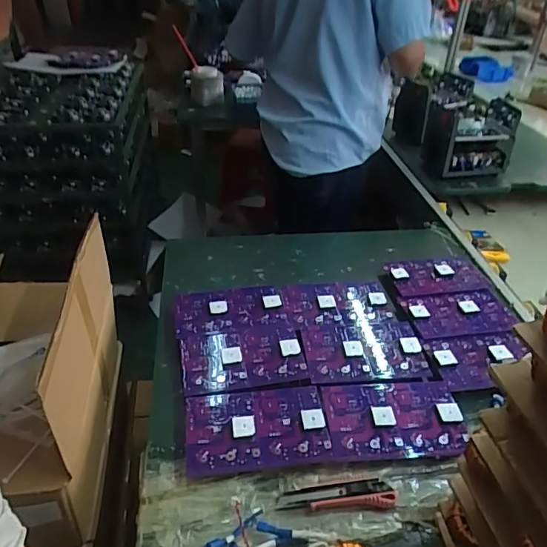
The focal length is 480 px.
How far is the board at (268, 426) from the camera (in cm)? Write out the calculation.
Edges: (185, 438), (326, 424)
Actual span ≈ 20.3 cm
Apparent span = sqrt((326 - 185)^2 + (438 - 424)^2) = 142 px
Depth = focal length * actual span / apparent span = 480 * 20.3 / 142 = 68.6 cm
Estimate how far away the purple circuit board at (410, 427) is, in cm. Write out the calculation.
Edges: (327, 424), (463, 418)
Actual span ≈ 20.1 cm
Apparent span = sqrt((463 - 327)^2 + (424 - 418)^2) = 136 px
Depth = focal length * actual span / apparent span = 480 * 20.1 / 136 = 70.9 cm
